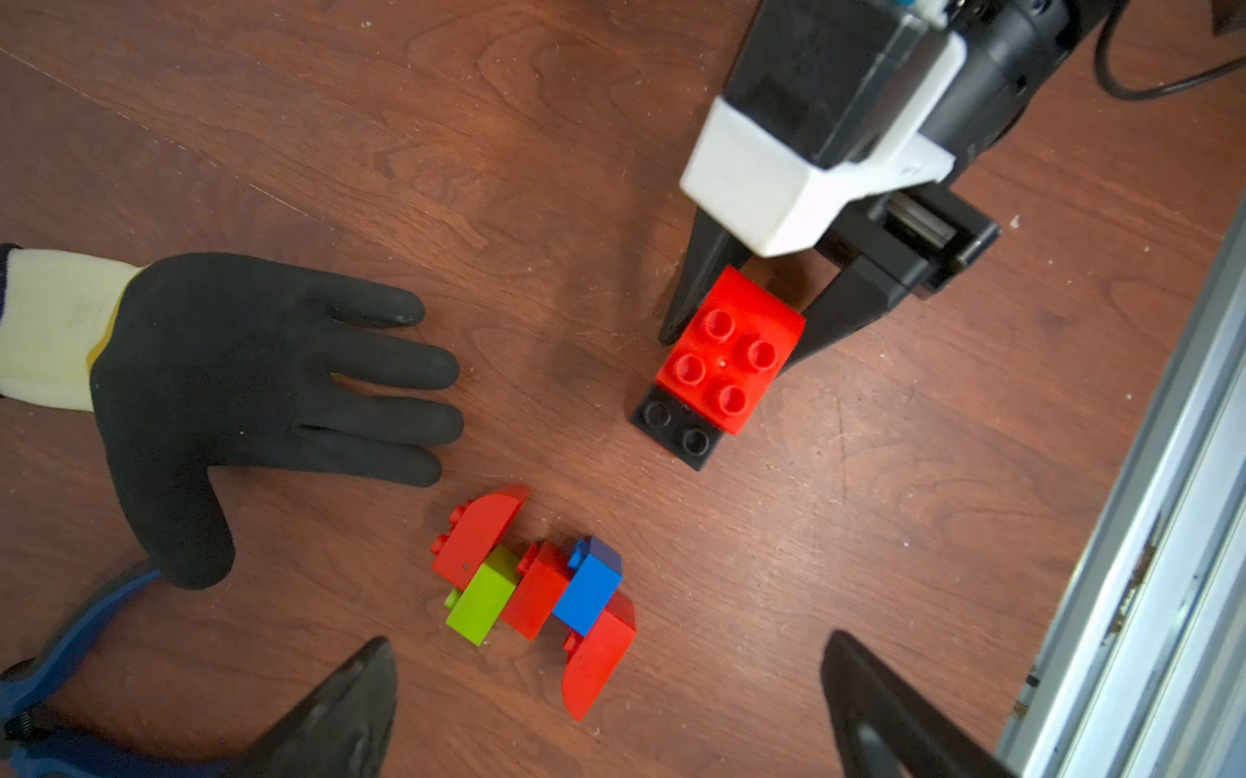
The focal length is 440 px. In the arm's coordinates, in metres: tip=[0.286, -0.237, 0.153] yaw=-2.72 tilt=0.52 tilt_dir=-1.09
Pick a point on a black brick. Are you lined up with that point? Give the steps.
Black brick: at (673, 432)
Spot straight below the gripper: (623, 511)
Gap right in the picture ≈ 0.022 m
Gap up in the picture ≈ 0.041 m
Picture right, in the arm's axes = (cos(yaw), sin(yaw)) = (cos(-2.72), sin(-2.72)) = (-0.912, -0.409)
Picture up, in the arm's axes = (-sin(yaw), cos(yaw)) = (0.409, -0.912)
Move = gap right · picture right + gap up · picture up = 0.022 · (-0.912, -0.409) + 0.041 · (0.409, -0.912) = (-0.003, -0.046) m
Goal = tip + move = (0.286, -0.237) + (-0.003, -0.046) = (0.283, -0.283) m
Distance to move = √((-0.003)² + (-0.046)²) = 0.046 m
Lined up (within 0.02 m)? 0.046 ≥ 0.02, so no
